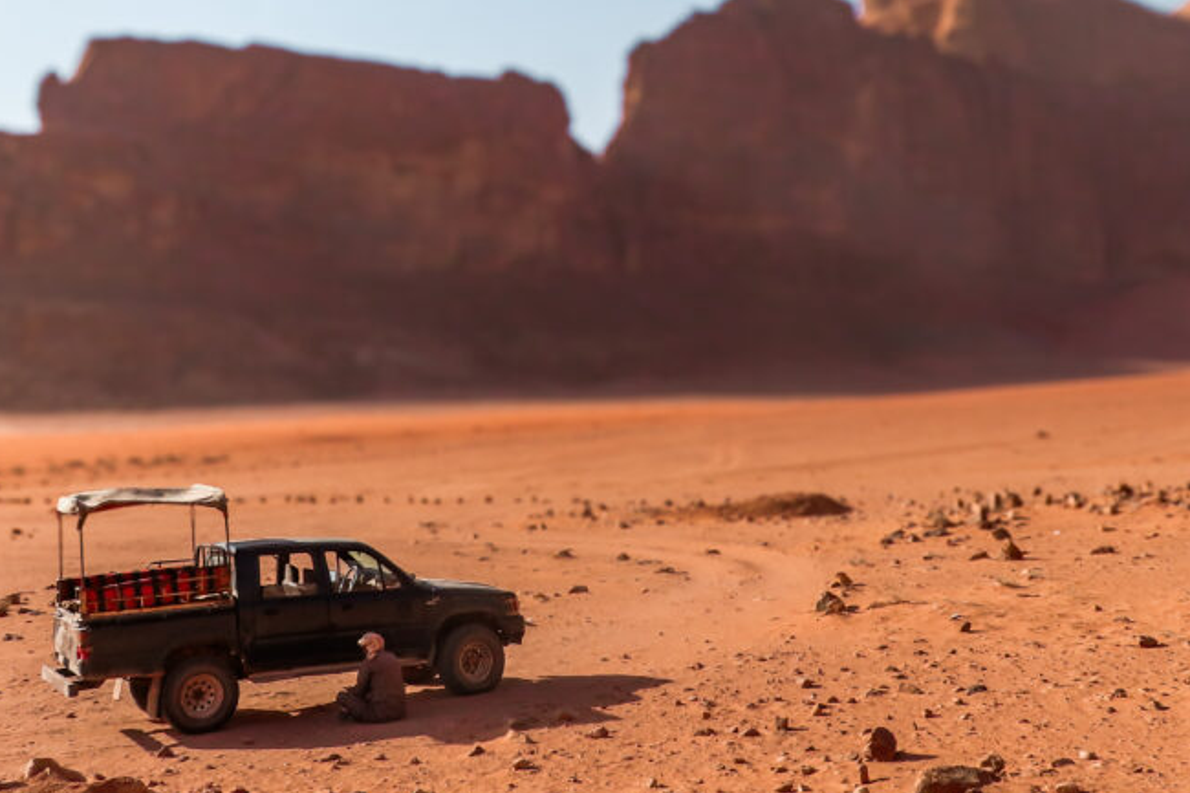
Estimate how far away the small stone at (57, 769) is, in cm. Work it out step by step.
Edges: (23, 774), (86, 777)
Physical size ≈ 33.8 cm
Apparent size = sqrt((86 - 23)^2 + (777 - 774)^2) = 63 px
Focal length ≈ 1400 px
Distance from the camera = focal length * physical size / apparent size = 1400 * 33.8 / 63 = 751.1 cm
